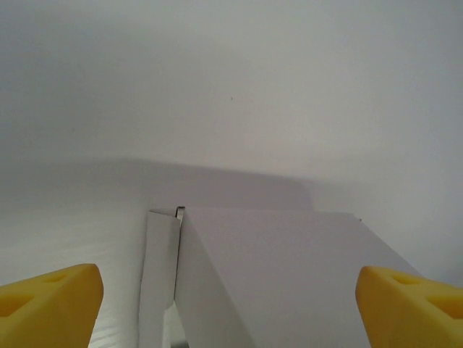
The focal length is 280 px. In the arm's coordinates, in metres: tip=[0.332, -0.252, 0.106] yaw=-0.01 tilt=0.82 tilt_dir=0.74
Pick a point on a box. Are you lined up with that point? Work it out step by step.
Box: at (289, 283)
Where the gripper would land if lowered straight down: (136, 241)
Error right in the image ~ 0.046 m
Error up in the image ~ -0.015 m
Image right, in the arm's axes = (cos(yaw), sin(yaw)) = (cos(-0.01), sin(-0.01)) = (1.000, -0.010)
Image up, in the arm's axes = (-sin(yaw), cos(yaw)) = (0.010, 1.000)
Move = error right * image right + error up * image up = 0.046 * (1.000, -0.010) + (-0.015) * (0.010, 1.000) = (0.046, -0.015) m
Target = tip + move = (0.332, -0.252) + (0.046, -0.015) = (0.378, -0.267) m
Distance to move = sqrt(0.046**2 + (-0.015)**2) = 0.048 m
Lined up (within 0.02 m)? 0.048 >= 0.02, so no
